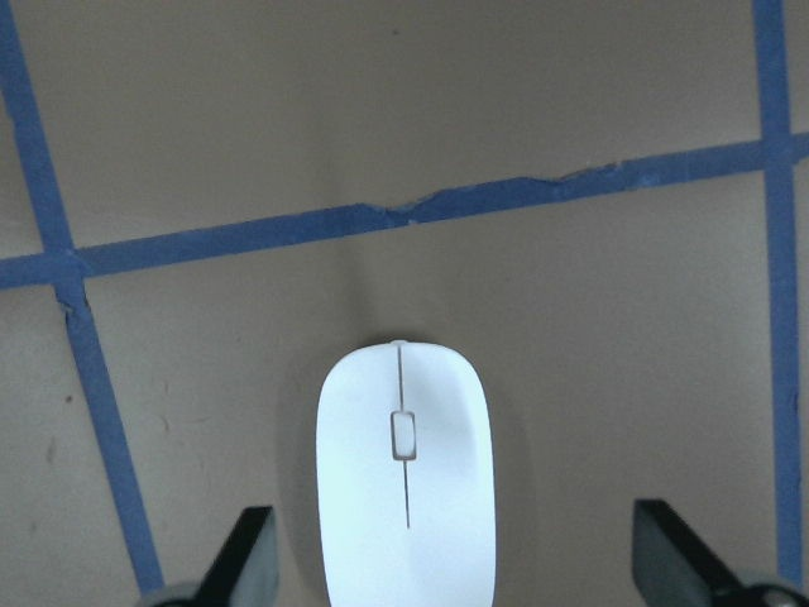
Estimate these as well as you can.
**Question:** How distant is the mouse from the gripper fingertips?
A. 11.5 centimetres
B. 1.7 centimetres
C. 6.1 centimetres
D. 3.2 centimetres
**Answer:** D. 3.2 centimetres

